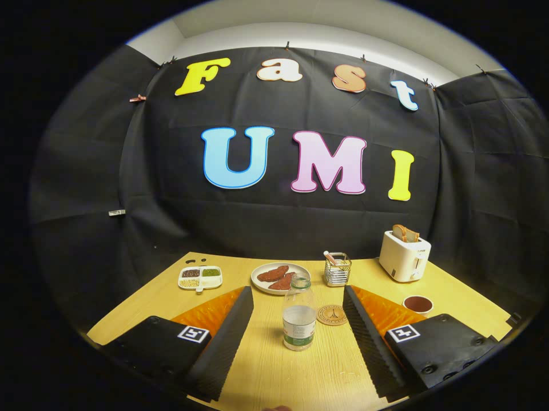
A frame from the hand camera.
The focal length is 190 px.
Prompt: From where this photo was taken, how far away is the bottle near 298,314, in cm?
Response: 24.7

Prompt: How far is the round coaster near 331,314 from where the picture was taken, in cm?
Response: 40.3

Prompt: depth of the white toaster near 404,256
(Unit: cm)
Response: 50.8

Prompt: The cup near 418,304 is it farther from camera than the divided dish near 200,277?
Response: No

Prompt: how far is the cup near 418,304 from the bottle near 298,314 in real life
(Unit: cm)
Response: 32.0

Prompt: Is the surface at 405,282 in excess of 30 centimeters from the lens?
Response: Yes

